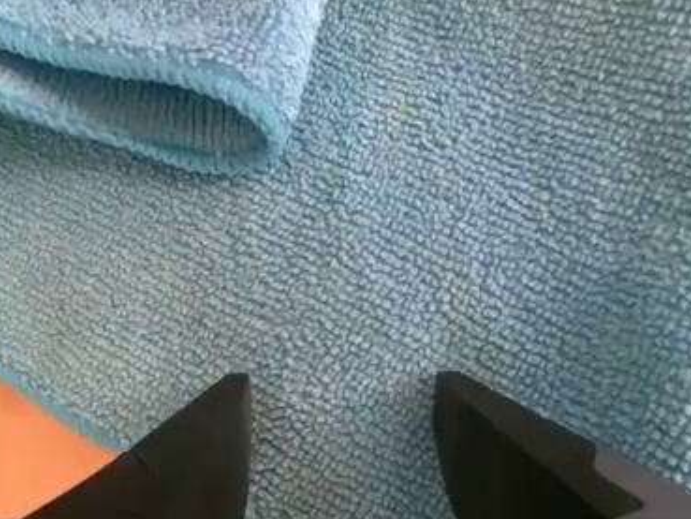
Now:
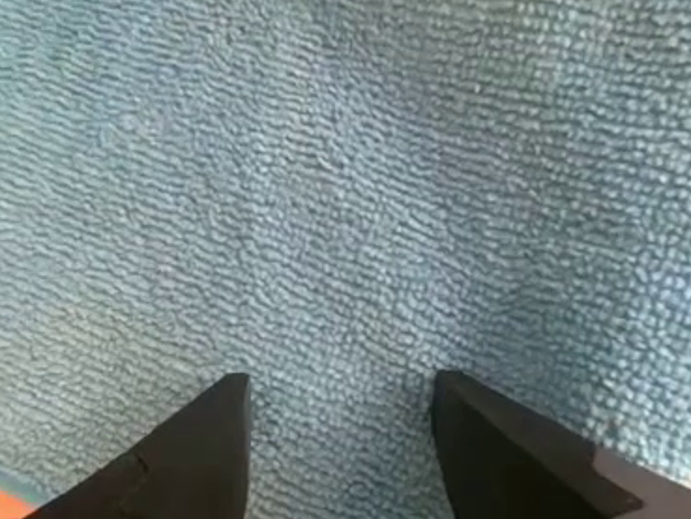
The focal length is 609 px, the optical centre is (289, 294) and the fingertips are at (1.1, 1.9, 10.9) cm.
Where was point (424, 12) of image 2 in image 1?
out of view
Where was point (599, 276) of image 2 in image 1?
out of view
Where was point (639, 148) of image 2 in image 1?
out of view
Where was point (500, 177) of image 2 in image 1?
[615, 163]
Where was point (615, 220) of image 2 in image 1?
out of view
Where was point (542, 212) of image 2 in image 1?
[654, 199]
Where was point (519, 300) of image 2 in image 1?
[618, 282]
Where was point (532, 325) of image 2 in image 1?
[630, 307]
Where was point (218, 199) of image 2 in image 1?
[313, 164]
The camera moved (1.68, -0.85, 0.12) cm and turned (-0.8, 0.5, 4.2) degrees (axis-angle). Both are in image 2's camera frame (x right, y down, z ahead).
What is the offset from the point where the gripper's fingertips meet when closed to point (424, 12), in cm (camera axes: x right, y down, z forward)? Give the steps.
Same point in image 1: out of view, so can't triangulate
Depth by eye ≈ 10.7 cm
Right of the camera = (x - centre x) · depth / focal length = (424 - 289) · 10.7 / 609 = 2.4 cm
Down from the camera = (y - centre y) · depth / focal length = (12 - 294) · 10.7 / 609 = -5.0 cm
Offset = (right, down, depth) - fingertips = (2.4, -5.0, 10.7) - (1.1, 1.9, 10.9) = (1.3, -6.9, -0.2) cm
Between the fingers? no
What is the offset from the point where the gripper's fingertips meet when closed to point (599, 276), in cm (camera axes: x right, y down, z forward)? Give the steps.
Same point in image 1: out of view, so can't triangulate
Depth by eye ≈ 9.4 cm
Right of the camera = (x - centre x) · depth / focal length = (599 - 289) · 9.4 / 609 = 4.8 cm
Down from the camera = (y - centre y) · depth / focal length = (276 - 294) · 9.4 / 609 = -0.3 cm
Offset = (right, down, depth) - fingertips = (4.8, -0.3, 9.4) - (1.1, 1.9, 10.9) = (3.7, -2.2, -1.5) cm
Between the fingers? no
